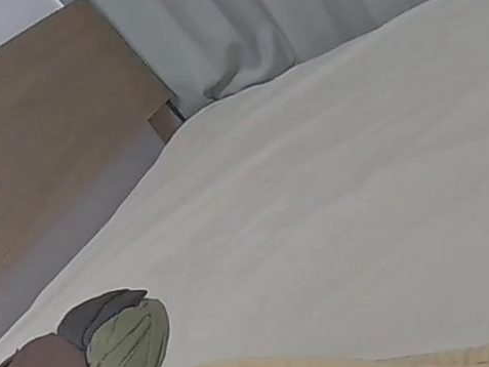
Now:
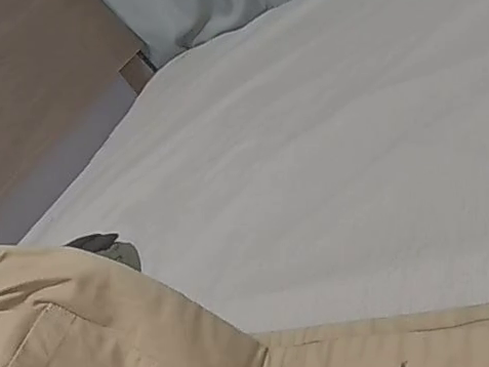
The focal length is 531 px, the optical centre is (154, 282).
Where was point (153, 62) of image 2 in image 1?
[181, 112]
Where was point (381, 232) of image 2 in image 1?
[413, 308]
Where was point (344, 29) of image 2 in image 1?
[374, 90]
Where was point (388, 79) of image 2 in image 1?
[418, 147]
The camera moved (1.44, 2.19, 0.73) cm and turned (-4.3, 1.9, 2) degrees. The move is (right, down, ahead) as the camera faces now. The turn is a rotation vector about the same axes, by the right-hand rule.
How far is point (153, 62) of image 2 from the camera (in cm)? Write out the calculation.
Same point in image 1: (181, 112)
Lens distortion: too large to triangulate
Estimated depth ~ 143.3 cm
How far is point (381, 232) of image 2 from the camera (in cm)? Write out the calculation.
Same point in image 1: (413, 308)
Lens distortion: too large to triangulate
Estimated depth ~ 38.4 cm
